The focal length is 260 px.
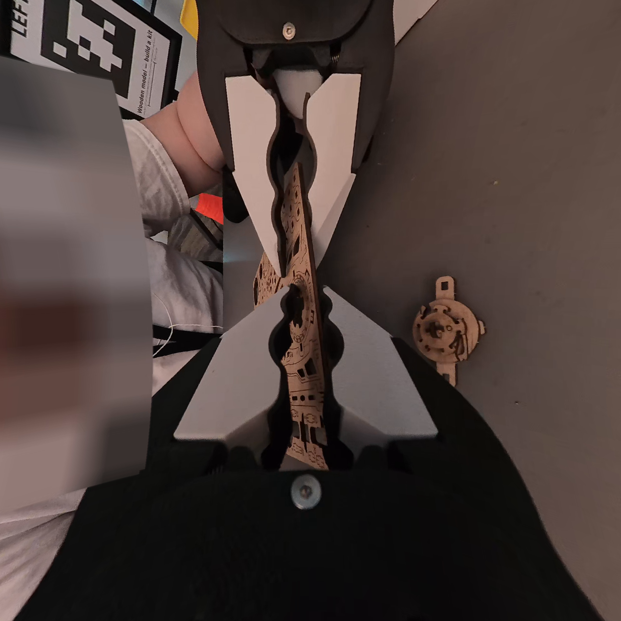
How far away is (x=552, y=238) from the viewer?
109mm

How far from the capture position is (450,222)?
0.142m

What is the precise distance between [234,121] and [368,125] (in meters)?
0.067

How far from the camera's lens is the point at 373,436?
65mm

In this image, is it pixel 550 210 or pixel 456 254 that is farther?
pixel 456 254

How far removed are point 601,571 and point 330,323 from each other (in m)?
0.126

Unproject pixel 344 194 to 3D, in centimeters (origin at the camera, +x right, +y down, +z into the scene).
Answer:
(1.9, -6.3, 14.1)

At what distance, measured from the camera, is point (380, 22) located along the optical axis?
0.369 ft

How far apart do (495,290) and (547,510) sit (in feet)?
0.295

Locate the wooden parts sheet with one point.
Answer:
(304, 369)

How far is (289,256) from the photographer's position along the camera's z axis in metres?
0.162

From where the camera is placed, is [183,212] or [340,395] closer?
[340,395]

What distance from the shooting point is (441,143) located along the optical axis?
151 mm

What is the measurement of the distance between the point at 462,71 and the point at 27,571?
0.454 meters

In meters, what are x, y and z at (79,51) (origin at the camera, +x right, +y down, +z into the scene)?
(-0.510, -0.573, 0.576)

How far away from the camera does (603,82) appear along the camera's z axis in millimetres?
102

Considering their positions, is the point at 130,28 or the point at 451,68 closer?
the point at 451,68

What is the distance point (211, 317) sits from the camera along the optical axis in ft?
1.221
